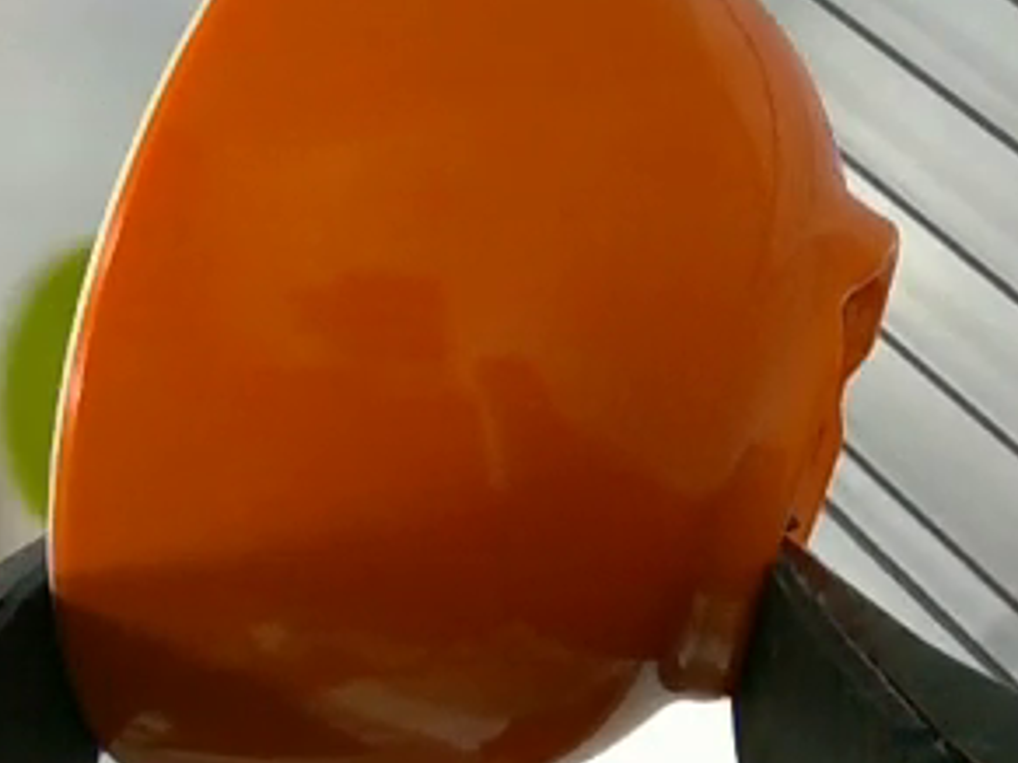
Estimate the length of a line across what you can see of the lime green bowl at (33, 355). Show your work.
True size ≈ 8.3 cm
Opposite edges: (13, 483), (53, 263)
Size in pixels = √((53 − 13)² + (483 − 263)²) = 224 px
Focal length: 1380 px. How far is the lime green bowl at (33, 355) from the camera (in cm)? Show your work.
Depth = focal length × true size ÷ size in pixels = 1380 × 8.3 ÷ 224 = 51.1 cm
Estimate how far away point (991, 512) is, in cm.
38.1
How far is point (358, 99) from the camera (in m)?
0.11
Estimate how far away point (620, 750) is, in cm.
43.9
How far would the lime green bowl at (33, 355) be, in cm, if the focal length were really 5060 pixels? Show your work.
Depth = focal length × true size ÷ size in pixels = 5060 × 8.3 ÷ 224 = 187.5 cm
